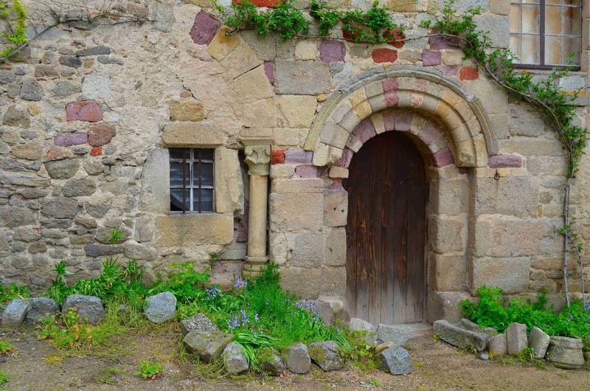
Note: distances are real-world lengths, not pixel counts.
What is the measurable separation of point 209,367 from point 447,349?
2.55 metres

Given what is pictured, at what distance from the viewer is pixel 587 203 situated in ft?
20.5

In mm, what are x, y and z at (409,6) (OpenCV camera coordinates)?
(1150, -1897, 5828)

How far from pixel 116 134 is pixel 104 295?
149 cm

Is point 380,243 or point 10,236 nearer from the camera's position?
point 10,236

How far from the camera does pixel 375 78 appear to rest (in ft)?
18.8

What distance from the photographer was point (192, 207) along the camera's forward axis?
578 centimetres

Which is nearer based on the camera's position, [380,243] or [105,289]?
[105,289]

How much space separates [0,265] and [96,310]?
106 centimetres

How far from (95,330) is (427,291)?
354 centimetres

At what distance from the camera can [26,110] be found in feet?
17.4

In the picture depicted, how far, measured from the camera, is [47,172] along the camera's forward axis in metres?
5.38

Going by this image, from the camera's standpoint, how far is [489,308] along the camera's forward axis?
585 centimetres

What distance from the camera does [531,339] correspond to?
219 inches

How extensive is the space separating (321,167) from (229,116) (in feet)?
3.40

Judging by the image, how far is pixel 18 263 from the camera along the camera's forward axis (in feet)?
17.6

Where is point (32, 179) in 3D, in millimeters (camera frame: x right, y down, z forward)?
(-2419, -146, 5348)

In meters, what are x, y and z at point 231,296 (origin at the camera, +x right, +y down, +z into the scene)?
(-0.60, 0.96, 5.51)

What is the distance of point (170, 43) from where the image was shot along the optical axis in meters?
5.49

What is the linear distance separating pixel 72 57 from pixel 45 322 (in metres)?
2.38
